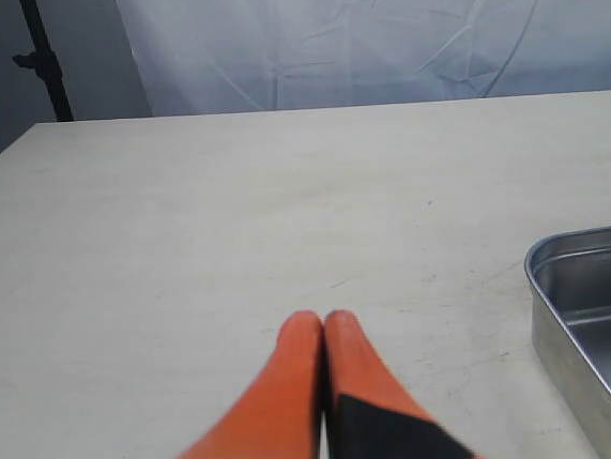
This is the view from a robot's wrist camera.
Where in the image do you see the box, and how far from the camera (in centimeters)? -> (544, 301), 27.8 cm
